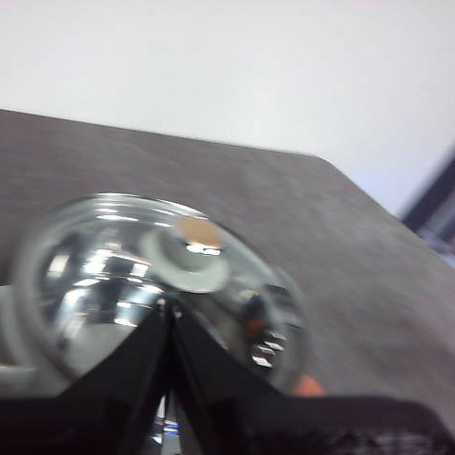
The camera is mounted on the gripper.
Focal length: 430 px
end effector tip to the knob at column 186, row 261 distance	0.176 meters
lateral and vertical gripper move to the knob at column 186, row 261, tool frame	right: 0.012 meters, down: 0.058 meters
